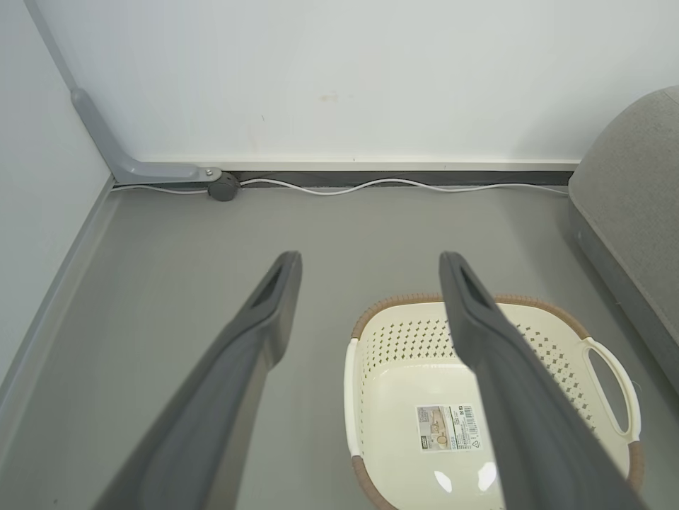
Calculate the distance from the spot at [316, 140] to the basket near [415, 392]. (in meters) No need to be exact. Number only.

0.48

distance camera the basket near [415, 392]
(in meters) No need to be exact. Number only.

0.46

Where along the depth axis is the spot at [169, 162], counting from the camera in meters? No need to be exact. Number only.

0.69

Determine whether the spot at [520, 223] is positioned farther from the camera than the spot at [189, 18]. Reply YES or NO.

YES

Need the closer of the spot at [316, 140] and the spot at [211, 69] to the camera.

spot at [211, 69]

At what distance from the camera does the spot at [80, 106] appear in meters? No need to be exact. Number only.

0.57

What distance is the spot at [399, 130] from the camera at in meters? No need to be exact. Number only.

0.65

